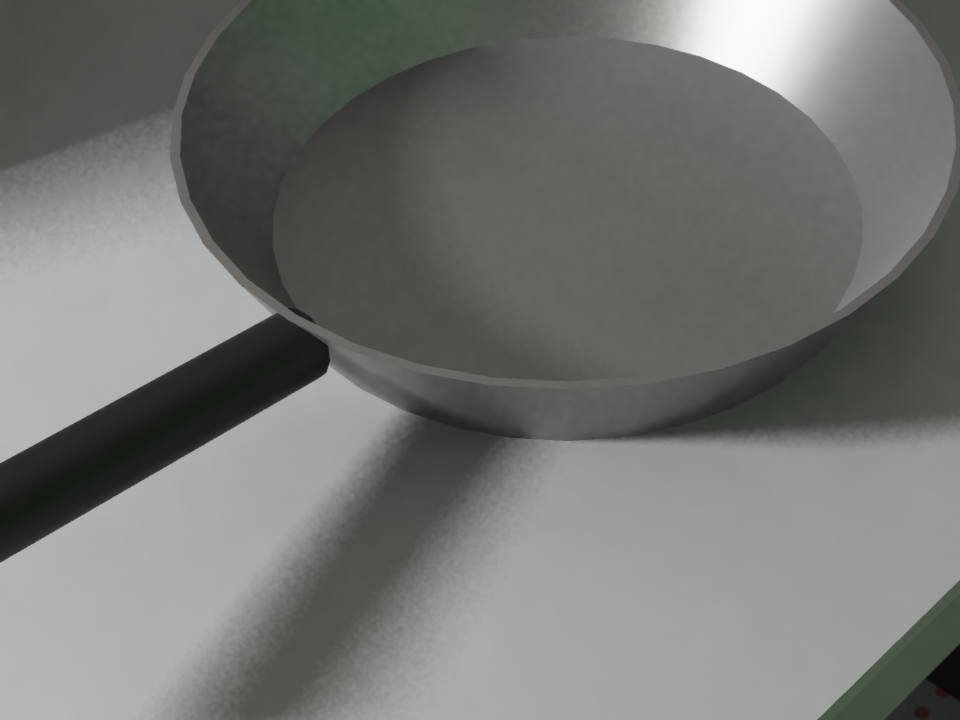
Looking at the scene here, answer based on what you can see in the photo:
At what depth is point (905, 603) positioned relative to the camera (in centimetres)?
61.2

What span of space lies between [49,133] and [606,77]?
0.188 metres

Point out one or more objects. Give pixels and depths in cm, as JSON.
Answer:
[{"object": "pan", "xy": [528, 215], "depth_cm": 72.5}]

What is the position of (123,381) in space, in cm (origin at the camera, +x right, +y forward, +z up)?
(-10.6, 68.3, -0.6)

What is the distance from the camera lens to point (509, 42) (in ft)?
2.593

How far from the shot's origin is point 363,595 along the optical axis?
2.035ft

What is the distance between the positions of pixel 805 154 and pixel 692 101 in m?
0.045

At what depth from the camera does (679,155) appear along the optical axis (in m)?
0.743

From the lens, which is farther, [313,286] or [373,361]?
[313,286]

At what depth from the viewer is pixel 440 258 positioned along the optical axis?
0.711 m

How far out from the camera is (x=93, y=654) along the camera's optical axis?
609 millimetres

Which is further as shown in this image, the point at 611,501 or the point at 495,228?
the point at 495,228

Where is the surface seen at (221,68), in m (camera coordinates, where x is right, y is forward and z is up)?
(-0.082, 0.727, 0.092)

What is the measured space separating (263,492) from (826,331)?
164 mm

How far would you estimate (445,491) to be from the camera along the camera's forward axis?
2.122 ft

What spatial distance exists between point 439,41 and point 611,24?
60mm

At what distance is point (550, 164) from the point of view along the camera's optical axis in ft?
2.435
